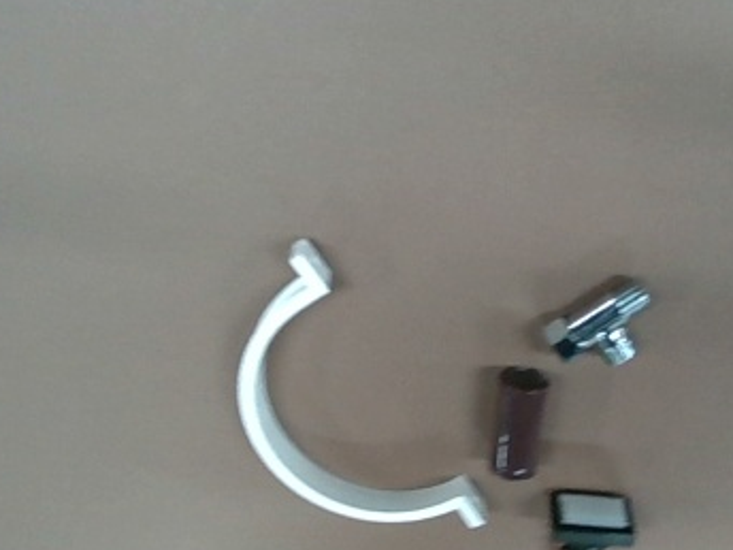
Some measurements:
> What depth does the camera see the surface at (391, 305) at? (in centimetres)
~46.9 centimetres
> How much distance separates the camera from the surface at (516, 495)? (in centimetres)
~50.3 centimetres
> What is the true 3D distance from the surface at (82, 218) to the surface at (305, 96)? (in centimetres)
~14.0 centimetres
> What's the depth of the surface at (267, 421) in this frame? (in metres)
~0.489 metres
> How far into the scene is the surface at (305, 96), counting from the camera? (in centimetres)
~43.5 centimetres
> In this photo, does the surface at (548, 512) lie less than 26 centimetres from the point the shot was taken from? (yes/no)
no
